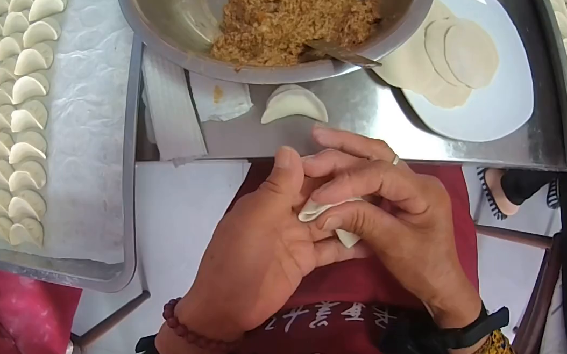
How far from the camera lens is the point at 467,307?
0.217 meters

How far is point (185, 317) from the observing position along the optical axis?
196 mm

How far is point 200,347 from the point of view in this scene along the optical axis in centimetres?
19.8

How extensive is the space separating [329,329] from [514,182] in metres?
0.734

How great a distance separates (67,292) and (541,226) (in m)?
1.335

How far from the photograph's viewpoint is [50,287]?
43.7 cm

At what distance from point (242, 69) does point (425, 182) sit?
14.8cm

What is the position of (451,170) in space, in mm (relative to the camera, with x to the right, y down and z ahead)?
(236, -13, 422)

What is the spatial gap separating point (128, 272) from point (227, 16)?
26.7 centimetres

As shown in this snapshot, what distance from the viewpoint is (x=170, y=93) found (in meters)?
0.290

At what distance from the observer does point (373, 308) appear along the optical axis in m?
0.302

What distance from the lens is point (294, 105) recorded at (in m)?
0.298

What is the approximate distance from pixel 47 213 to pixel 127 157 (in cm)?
15.9

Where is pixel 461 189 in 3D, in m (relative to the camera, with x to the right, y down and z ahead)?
(0.249, 0.014, 0.413)

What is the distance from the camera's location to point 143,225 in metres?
0.824

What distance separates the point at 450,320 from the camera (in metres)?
0.221

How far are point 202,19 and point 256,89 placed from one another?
9.9 centimetres

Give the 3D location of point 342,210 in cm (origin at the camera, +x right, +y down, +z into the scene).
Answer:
(3.8, 2.2, 21.2)
